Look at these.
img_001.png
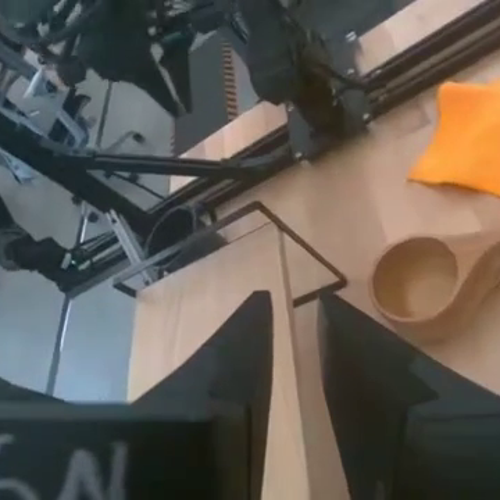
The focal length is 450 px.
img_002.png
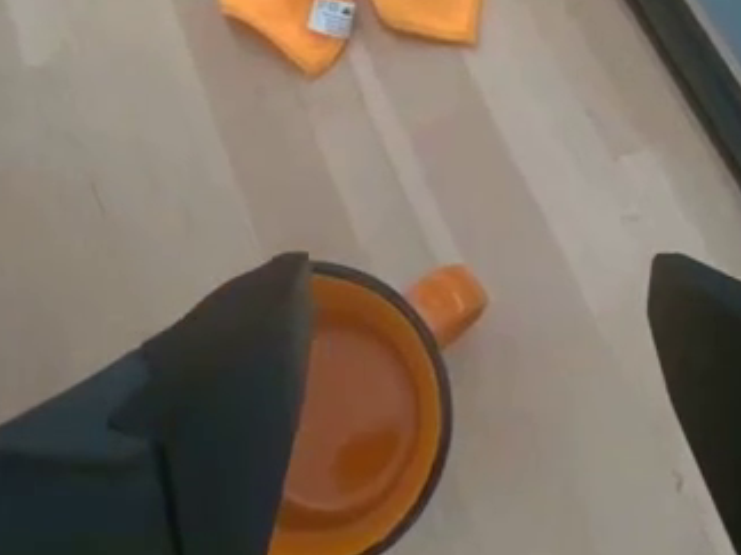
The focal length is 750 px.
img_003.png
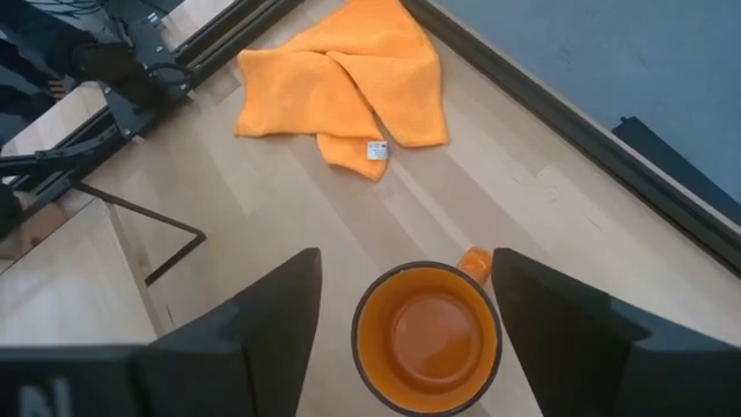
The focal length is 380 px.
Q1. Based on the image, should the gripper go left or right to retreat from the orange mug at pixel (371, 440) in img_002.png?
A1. right

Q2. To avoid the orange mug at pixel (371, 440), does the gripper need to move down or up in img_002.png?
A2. up

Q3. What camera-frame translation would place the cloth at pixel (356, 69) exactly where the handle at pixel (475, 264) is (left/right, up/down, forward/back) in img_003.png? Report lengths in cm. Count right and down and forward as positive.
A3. +10, +22, -15

